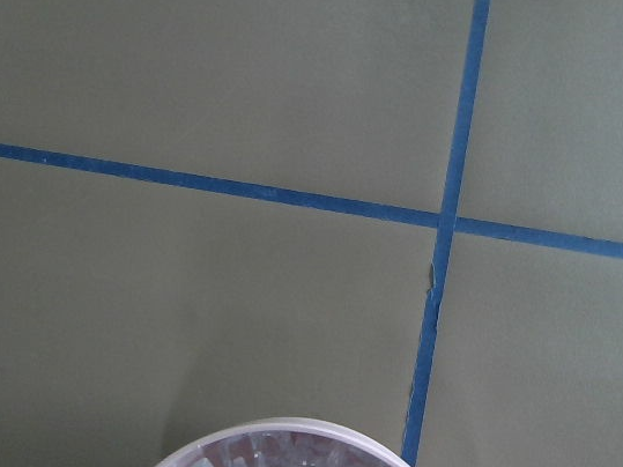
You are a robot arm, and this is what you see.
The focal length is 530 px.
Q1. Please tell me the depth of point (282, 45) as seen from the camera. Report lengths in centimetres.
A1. 37 cm

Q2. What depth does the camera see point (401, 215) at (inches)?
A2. 14 in

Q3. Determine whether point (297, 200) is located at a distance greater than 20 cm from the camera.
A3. yes

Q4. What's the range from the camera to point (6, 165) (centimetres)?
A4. 39 cm

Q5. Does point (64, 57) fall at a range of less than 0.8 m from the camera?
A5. yes

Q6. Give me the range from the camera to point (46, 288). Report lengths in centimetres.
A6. 38 cm

